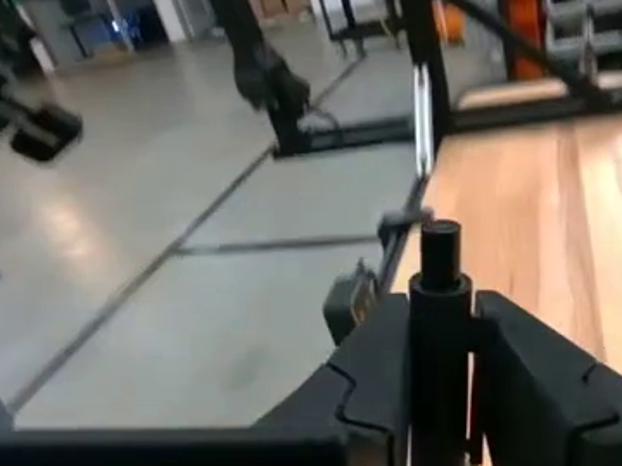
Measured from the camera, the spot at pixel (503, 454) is 8.1 cm away.
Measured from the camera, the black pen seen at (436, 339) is 9.0 cm away.
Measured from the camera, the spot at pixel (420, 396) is 9.3 cm away.
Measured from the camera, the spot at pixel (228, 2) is 80.1 cm away.
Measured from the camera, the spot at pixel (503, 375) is 7.9 cm away.
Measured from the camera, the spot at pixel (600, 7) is 194.0 cm away.
